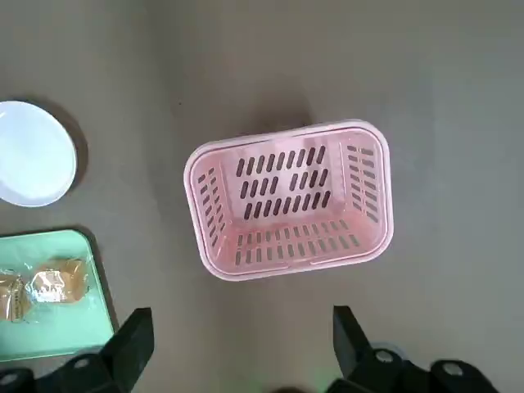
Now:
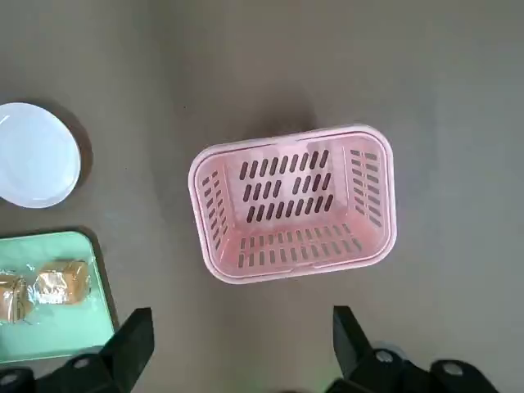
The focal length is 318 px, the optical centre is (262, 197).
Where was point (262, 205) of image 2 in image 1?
[259, 202]
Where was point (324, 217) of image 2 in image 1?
[322, 213]
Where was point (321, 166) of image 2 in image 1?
[318, 162]
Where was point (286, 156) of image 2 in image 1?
[282, 153]
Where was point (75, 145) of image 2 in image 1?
[71, 144]
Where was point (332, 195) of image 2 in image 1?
[329, 191]
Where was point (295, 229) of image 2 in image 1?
[292, 226]
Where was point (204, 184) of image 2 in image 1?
[200, 181]
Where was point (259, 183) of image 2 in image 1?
[255, 180]
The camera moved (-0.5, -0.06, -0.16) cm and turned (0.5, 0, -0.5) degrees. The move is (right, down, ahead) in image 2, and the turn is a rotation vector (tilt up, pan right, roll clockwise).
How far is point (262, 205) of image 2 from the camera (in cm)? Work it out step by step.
Match in image 1: (259, 202)
Lens distortion: small
Corrected for the turn = (259, 202) rotated by (-0.5, 0, 0.5) degrees = (259, 205)
Shift in x = 259 - 262 = -3 px, too small to triangulate
Depth ≈ 58.9 cm
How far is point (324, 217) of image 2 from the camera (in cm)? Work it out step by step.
Match in image 1: (322, 213)
Lens distortion: small
Corrected for the turn = (322, 213) rotated by (-0.5, 0, 0.5) degrees = (322, 216)
Shift in x = 322 - 324 = -2 px, too small to triangulate
Depth ≈ 59.2 cm
